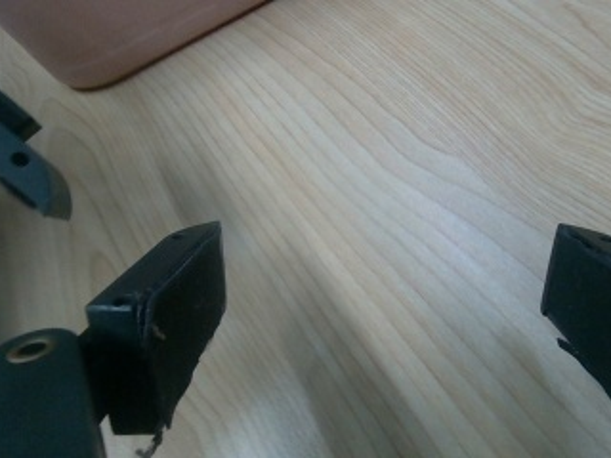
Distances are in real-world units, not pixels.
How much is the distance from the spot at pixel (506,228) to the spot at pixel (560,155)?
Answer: about 3.6 centimeters
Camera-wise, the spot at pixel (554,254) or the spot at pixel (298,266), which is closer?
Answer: the spot at pixel (554,254)
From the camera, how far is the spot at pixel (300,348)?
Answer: about 12.6 centimeters
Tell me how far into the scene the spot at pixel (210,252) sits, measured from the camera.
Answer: about 8.4 centimeters
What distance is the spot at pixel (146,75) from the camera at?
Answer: about 22.2 centimeters
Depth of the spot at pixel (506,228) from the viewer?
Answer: about 12.9 centimeters
